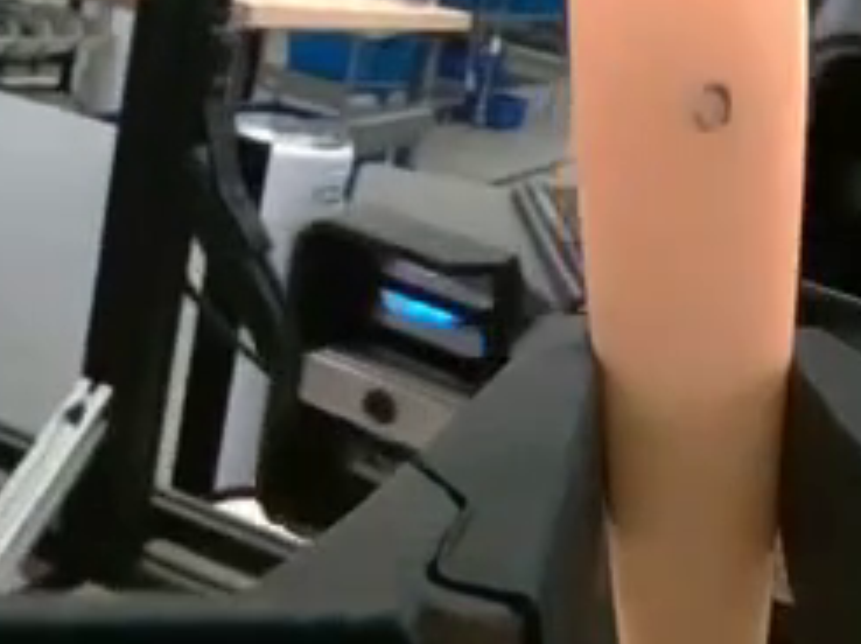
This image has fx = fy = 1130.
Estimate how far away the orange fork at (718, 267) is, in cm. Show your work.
True size ≈ 1.8 cm
Endpoints: (586, 267), (796, 267)
Size in pixels = 796 − 586 = 210 px
Depth = focal length × true size ÷ size in pixels = 1130 × 1.8 ÷ 210 = 9.7 cm
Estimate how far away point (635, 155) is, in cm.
9.3
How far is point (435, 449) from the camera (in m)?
0.078
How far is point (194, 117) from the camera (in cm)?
54.0
